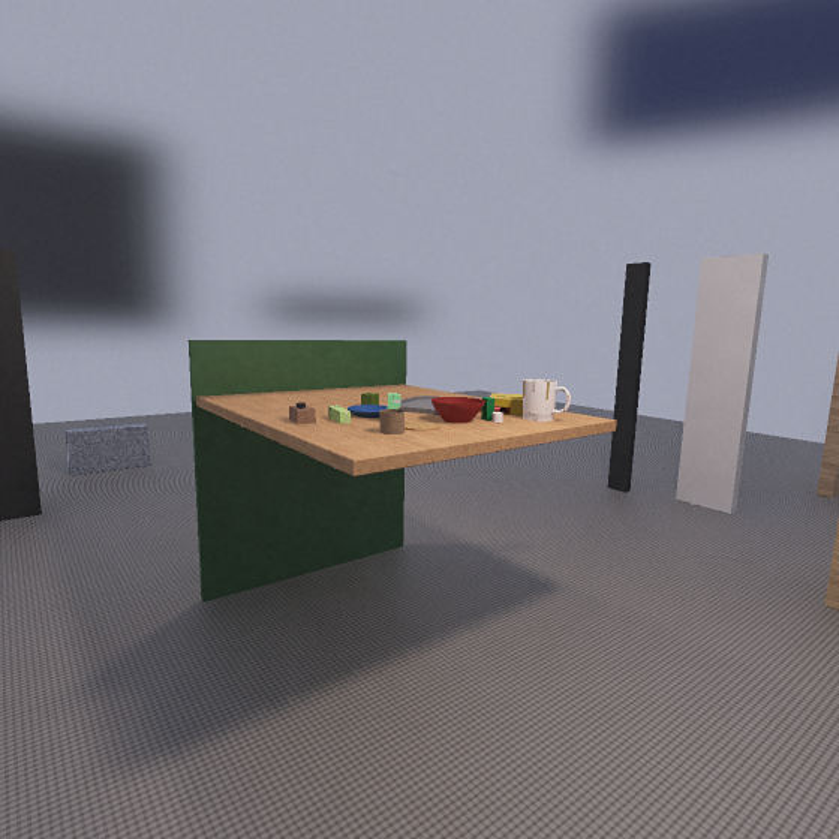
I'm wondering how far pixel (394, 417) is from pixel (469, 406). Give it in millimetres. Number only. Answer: 214
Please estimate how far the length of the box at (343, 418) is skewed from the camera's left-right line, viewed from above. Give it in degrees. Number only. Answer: 65
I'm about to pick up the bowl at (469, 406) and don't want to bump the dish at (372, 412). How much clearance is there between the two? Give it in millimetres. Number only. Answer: 105
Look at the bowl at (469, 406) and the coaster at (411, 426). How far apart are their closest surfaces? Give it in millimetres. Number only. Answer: 37
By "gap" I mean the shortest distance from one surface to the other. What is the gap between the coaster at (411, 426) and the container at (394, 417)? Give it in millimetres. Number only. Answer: 19
